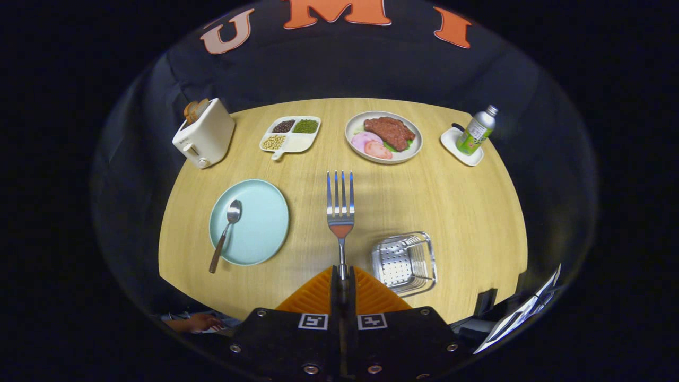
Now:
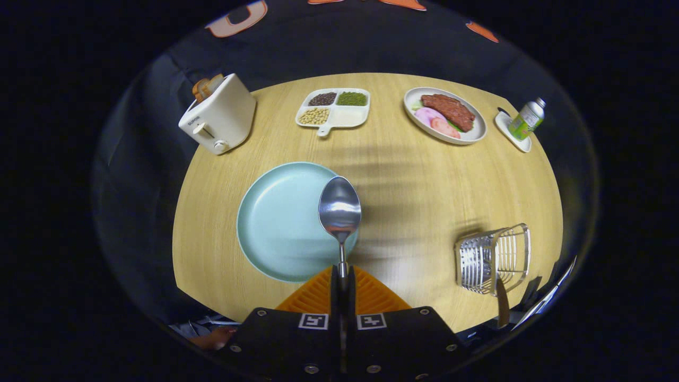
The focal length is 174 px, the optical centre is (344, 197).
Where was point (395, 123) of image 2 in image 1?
[335, 147]
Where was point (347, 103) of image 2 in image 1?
[300, 131]
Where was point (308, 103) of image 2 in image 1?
[273, 129]
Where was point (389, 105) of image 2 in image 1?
[335, 130]
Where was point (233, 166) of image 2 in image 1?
[211, 179]
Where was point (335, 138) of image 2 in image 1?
[286, 161]
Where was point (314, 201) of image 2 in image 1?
[265, 212]
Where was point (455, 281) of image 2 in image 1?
hidden
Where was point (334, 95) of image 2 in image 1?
[293, 123]
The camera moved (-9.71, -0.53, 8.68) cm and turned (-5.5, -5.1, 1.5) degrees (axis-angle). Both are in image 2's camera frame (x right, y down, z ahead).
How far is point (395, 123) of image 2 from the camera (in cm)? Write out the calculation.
Match in image 1: (335, 147)
Lens distortion: too large to triangulate
Depth ≈ 32.8 cm
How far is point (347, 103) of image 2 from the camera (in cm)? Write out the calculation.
Match in image 1: (300, 131)
Lens distortion: too large to triangulate
Depth ≈ 34.8 cm
